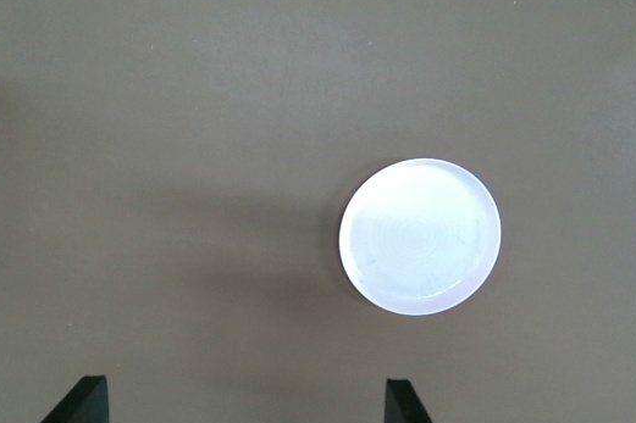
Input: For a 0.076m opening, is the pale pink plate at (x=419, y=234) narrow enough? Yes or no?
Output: no
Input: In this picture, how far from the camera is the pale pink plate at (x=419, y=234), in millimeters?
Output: It's 555mm away.
